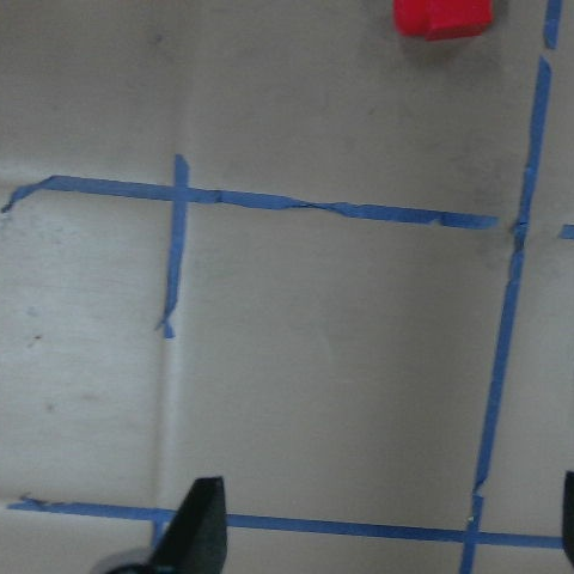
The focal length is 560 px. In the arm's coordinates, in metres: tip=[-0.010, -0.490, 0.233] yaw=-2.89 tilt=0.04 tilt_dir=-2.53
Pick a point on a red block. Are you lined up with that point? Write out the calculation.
Red block: at (432, 18)
Spot straight below the gripper: (356, 334)
Gap right in the picture ≈ 0.049 m
Gap up in the picture ≈ 0.201 m
Picture right, in the arm's axes = (cos(yaw), sin(yaw)) = (cos(-2.89), sin(-2.89)) = (-0.969, -0.249)
Picture up, in the arm's axes = (-sin(yaw), cos(yaw)) = (0.249, -0.969)
Move = gap right * picture right + gap up * picture up = 0.049 * (-0.969, -0.249) + 0.201 * (0.249, -0.969) = (0.003, -0.207) m
Goal = tip + move = (-0.010, -0.490) + (0.003, -0.207) = (-0.007, -0.697) m
Distance to move = sqrt(0.003^2 + (-0.207)^2) = 0.207 m
Lined up (within 0.02 m)? 0.207 >= 0.02, so no
